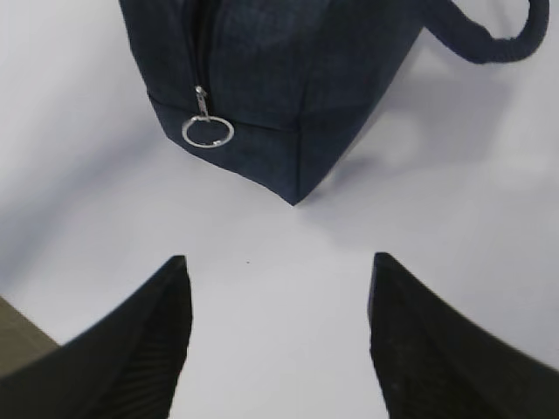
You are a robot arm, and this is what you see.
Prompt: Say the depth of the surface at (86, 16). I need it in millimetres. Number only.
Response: 410

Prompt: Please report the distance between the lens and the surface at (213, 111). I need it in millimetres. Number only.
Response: 247

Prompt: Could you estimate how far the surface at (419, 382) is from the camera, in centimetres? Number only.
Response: 8.2

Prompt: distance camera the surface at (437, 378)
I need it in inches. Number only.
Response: 2.9

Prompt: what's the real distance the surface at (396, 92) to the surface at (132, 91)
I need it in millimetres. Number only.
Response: 227

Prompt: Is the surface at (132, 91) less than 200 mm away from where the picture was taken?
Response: no

